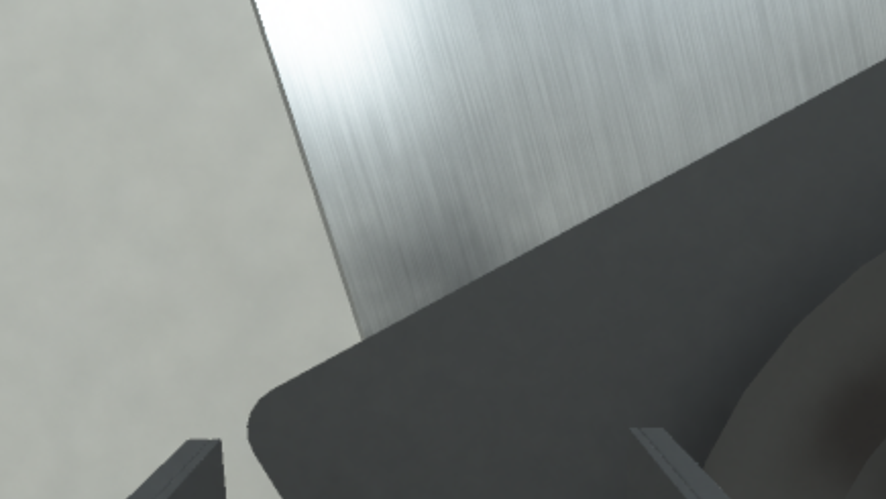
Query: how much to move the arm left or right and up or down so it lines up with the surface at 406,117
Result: Depth aside, aligning with the surface at 406,117 needs a move of 0.007 metres left and 0.084 metres up.
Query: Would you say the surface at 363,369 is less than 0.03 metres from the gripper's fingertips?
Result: no
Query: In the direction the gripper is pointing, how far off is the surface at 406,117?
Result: Only counting the approach direction, the surface at 406,117 is forward of the fingertip plane by 0.061 metres.
